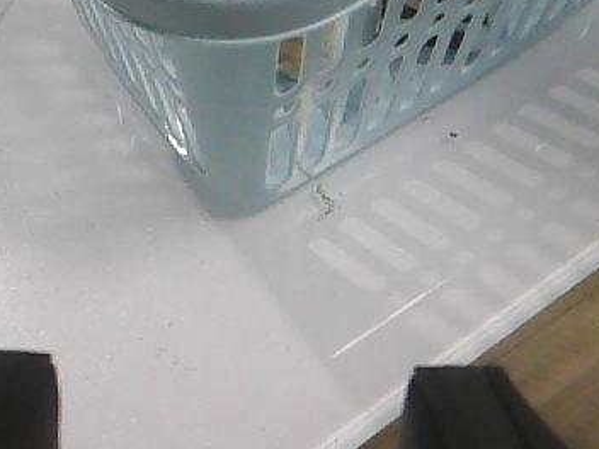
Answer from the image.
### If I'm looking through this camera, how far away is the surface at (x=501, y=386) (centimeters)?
10.8 cm.

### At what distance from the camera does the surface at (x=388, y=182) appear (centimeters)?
41.8 cm.

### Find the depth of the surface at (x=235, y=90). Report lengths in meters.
0.301 m.

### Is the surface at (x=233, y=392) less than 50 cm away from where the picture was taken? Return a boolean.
True

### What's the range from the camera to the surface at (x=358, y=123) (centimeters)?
39.6 cm.

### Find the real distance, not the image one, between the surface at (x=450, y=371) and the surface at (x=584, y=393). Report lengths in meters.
1.147 m.

